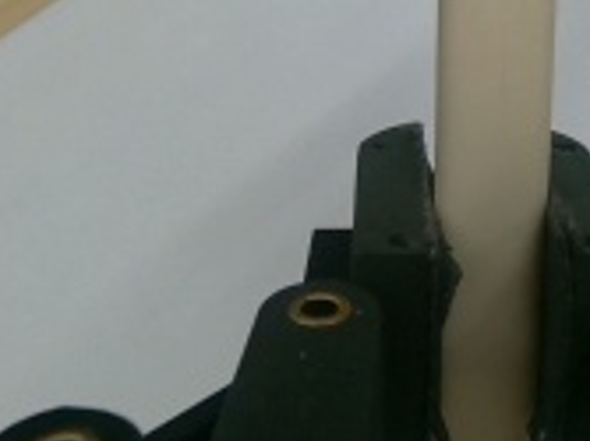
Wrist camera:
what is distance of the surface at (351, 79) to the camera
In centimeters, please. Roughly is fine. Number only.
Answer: 27
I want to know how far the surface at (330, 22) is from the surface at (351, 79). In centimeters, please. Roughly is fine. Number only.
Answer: 3
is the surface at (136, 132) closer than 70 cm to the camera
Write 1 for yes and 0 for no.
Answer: 1
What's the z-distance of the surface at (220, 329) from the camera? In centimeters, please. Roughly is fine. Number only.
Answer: 23
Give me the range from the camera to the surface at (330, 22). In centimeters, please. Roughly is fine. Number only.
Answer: 29
